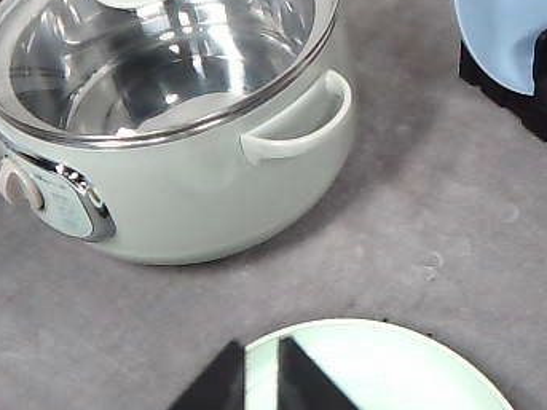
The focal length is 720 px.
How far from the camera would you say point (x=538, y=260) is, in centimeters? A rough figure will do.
46 cm
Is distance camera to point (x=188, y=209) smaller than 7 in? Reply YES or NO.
NO
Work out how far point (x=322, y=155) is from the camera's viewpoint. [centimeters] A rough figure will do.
44 cm
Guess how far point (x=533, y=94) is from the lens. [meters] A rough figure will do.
0.51 m
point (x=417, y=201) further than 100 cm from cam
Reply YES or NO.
NO
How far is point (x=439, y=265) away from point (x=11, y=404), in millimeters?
285 mm
